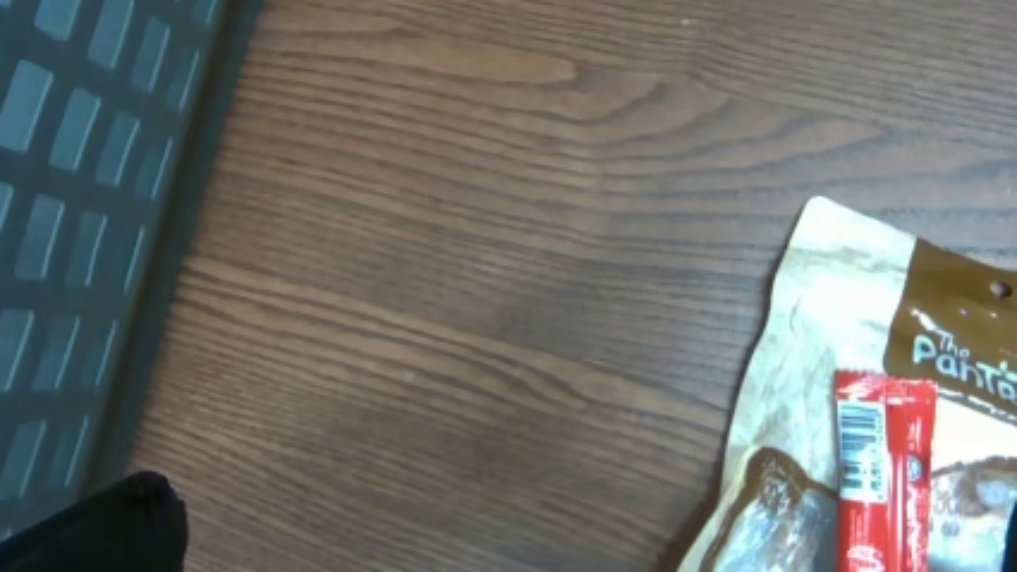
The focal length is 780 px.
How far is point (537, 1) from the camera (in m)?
0.34
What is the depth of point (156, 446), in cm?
32.9
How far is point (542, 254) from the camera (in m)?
0.32
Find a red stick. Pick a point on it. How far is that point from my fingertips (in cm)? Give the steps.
Where the fingertips would meet: at (579, 519), depth: about 9.5 cm
Red stick: at (886, 408), depth: about 26.1 cm
Forward = object depth - fingertip depth = 26.1 - 9.5 = 16.6 cm
Right of the fingertips: about 10.2 cm
Down from the fingertips: about 2.1 cm
Straight-line distance = sqrt(forward^2 + right^2 + down^2) = sqrt(16.6^2 + 10.2^2 + 2.1^2) = 19.6 cm
